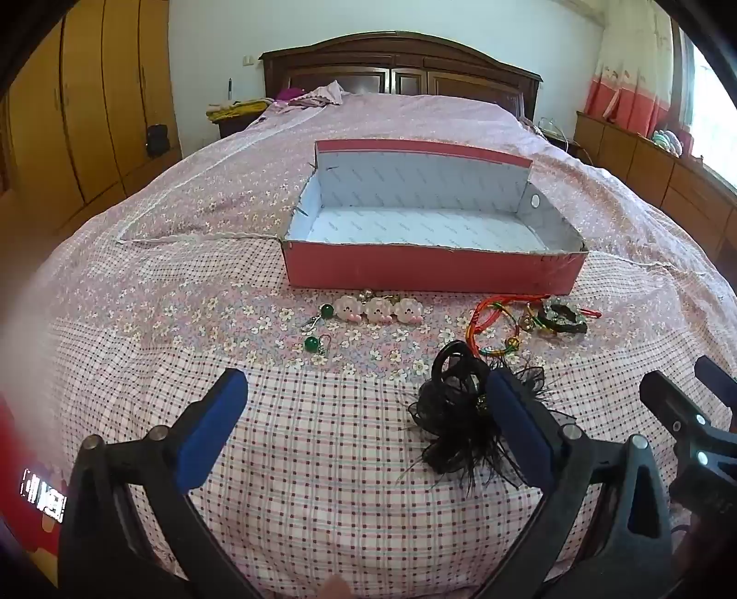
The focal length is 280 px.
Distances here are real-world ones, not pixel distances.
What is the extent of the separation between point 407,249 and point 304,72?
202.5cm

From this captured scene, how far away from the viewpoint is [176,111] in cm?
163.2

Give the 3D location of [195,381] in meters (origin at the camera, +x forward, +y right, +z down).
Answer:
(0.158, -0.113, 0.059)

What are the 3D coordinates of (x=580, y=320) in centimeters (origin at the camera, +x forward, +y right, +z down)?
(19.2, 18.8, 2.3)

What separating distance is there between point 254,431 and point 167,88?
2659 mm

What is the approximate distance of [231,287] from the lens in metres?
0.228

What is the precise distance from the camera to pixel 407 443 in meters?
0.137

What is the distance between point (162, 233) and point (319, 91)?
1.412 metres

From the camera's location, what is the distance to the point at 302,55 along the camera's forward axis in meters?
1.423

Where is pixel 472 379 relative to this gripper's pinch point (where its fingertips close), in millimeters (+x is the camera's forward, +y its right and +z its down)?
(3, 56, 9)

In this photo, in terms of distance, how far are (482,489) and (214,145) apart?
100.1 cm

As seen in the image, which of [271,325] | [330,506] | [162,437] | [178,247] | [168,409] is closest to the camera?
[162,437]

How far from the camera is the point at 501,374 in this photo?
0.093 m

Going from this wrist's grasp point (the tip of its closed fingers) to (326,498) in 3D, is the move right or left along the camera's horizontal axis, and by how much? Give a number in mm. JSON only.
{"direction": "left", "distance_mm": 19}

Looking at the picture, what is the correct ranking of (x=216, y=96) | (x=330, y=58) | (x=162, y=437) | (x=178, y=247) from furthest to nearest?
(x=216, y=96), (x=330, y=58), (x=178, y=247), (x=162, y=437)

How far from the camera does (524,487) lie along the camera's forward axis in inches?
4.19

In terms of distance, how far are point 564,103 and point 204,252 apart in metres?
2.688

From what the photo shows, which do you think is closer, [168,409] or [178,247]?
[168,409]

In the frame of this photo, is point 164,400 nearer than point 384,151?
Yes

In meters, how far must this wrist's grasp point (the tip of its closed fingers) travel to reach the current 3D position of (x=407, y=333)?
0.077

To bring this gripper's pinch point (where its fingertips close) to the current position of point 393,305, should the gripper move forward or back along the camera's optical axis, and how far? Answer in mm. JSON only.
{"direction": "forward", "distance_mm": 84}

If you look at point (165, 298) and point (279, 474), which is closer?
point (279, 474)

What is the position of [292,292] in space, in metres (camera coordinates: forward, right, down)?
(0.233, -0.061, -0.001)

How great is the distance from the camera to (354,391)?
163mm

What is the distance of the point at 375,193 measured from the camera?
340 millimetres

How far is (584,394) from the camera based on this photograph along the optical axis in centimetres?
14.3
